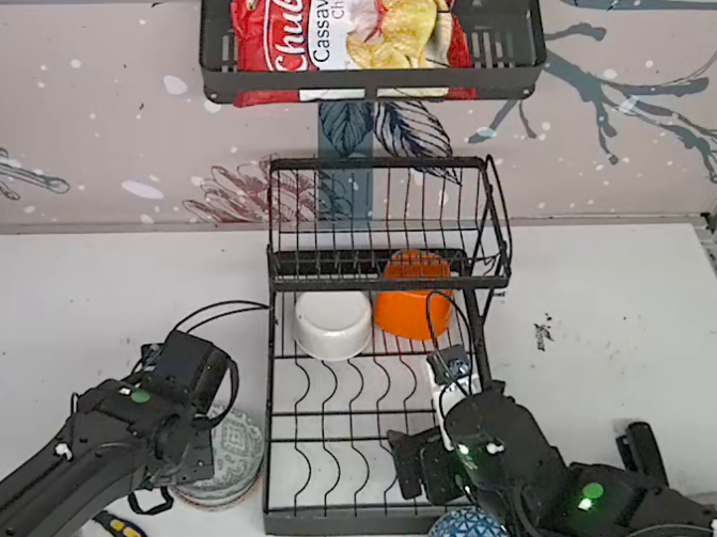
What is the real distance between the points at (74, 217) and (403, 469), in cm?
76.1
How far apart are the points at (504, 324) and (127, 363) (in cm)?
53.7
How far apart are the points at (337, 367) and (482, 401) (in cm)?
41.6
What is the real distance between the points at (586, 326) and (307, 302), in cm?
40.3
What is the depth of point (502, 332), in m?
1.106
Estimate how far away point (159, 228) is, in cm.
126.3
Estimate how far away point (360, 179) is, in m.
1.215
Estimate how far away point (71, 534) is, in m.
0.543
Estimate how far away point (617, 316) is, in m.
1.116
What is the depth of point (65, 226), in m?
1.271
